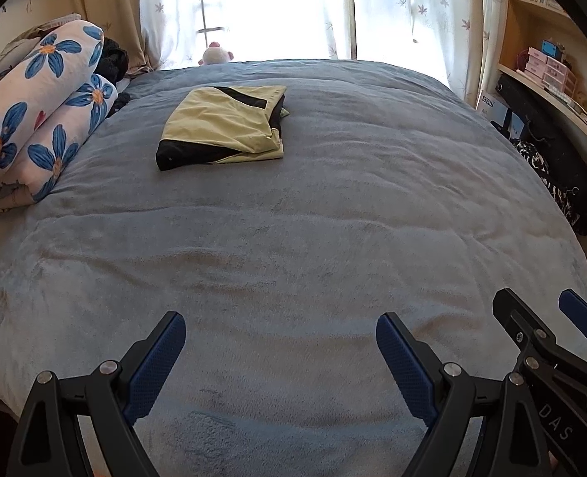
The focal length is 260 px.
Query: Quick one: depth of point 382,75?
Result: 88.6 centimeters, roughly.
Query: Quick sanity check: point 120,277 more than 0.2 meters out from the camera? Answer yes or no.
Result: yes
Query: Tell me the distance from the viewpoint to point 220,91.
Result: 53.0 centimeters.
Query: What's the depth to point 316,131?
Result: That's 54.9 centimeters.
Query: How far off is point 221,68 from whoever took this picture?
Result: About 95.9 centimeters.
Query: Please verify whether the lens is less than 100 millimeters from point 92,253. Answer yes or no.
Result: no
